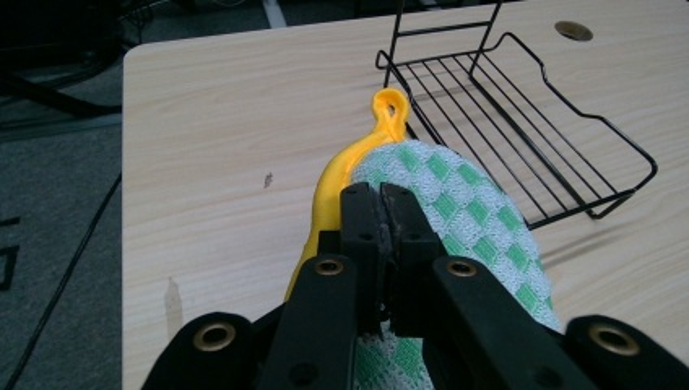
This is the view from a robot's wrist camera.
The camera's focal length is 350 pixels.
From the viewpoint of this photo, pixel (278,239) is 26.1 centimeters away.
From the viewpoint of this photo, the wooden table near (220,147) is 30.8 centimeters away.
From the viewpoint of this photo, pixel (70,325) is 79.2 centimeters away.
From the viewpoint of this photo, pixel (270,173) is 29.6 centimeters away.
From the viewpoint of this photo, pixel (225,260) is 24.9 centimeters away.
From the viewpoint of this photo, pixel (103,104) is 119.5 centimeters away.
